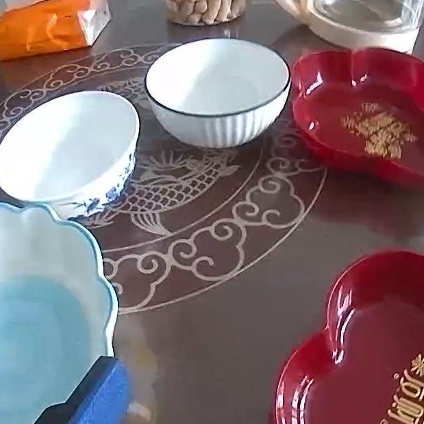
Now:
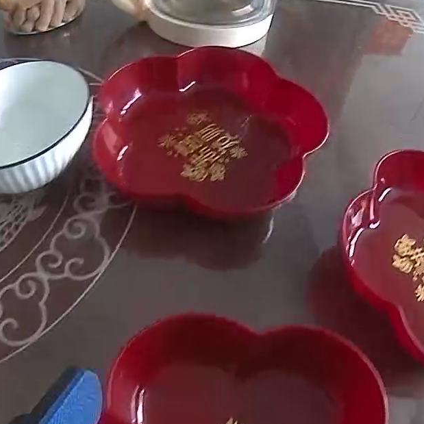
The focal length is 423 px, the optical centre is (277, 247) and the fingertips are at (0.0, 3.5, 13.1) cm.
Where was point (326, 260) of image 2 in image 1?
out of view
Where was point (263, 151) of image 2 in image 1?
out of view
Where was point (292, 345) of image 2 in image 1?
out of view
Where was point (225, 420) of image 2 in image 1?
[415, 355]
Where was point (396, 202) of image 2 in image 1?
out of view
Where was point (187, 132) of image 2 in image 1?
[364, 117]
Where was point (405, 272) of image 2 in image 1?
out of view
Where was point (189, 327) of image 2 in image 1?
[397, 262]
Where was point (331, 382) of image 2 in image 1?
out of view
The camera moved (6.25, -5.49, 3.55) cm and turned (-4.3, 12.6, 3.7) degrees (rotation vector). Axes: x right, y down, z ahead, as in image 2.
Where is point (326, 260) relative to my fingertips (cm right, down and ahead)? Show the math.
Same point in image 1: out of view, so can't triangulate
Depth: about 30.2 cm
Right of the camera = (x - centre x) * depth / focal length = (326 - 277) * 30.2 / 423 = 3.5 cm
Down from the camera = (y - centre y) * depth / focal length = (260 - 247) * 30.2 / 423 = 0.9 cm
From the fingertips = (right, down, depth) - fingertips = (3.5, 0.9, 30.2) - (0.0, 3.5, 13.1) = (3.5, -2.6, 17.1) cm
Between the fingers? no
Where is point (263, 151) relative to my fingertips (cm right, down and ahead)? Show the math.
Same point in image 1: out of view, so can't triangulate
Depth: about 33.4 cm
Right of the camera = (x - centre x) * depth / focal length = (263 - 277) * 33.4 / 423 = -1.1 cm
Down from the camera = (y - centre y) * depth / focal length = (151 - 247) * 33.4 / 423 = -7.6 cm
From the fingertips = (right, down, depth) - fingertips = (-1.1, -7.6, 33.4) - (0.0, 3.5, 13.1) = (-1.1, -11.1, 20.3) cm
Between the fingers? no
